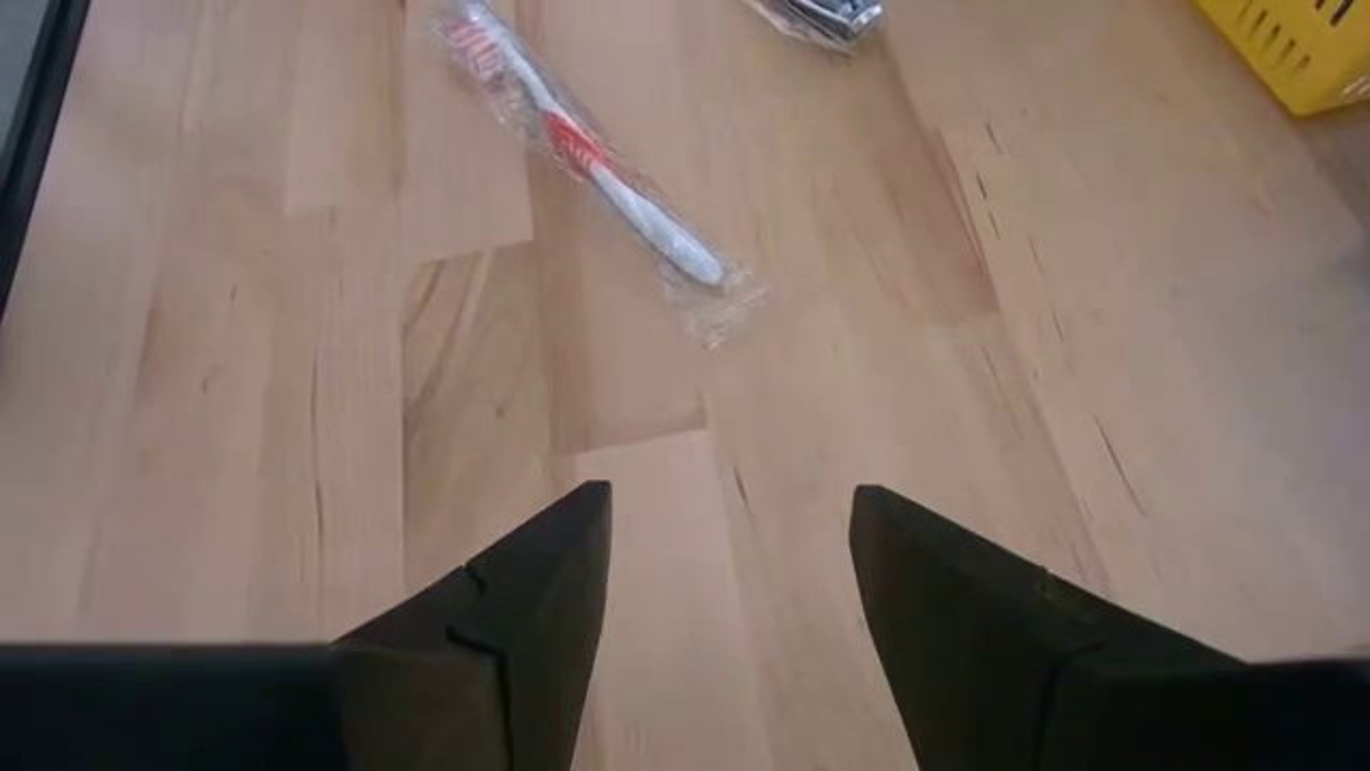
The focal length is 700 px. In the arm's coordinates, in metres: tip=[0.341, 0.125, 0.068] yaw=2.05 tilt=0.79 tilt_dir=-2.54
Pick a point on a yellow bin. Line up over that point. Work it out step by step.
Yellow bin: at (1300, 39)
Spot straight below the gripper: (759, 589)
Offset right in the picture ≈ 0.170 m
Offset up in the picture ≈ 0.156 m
Picture right, in the arm's axes = (cos(yaw), sin(yaw)) = (cos(2.05), sin(2.05)) = (-0.461, 0.887)
Picture up, in the arm's axes = (-sin(yaw), cos(yaw)) = (-0.887, -0.461)
Move = offset right × picture right + offset up × picture up = 0.170 × (-0.461, 0.887) + 0.156 × (-0.887, -0.461) = (-0.217, 0.079) m
Target = tip + move = (0.341, 0.125) + (-0.217, 0.079) = (0.124, 0.204) m
Length of the move = √((-0.217)² + 0.079²) = 0.231 m
Already lined up (within 0.02 m)? 0.231 ≥ 0.02, so no
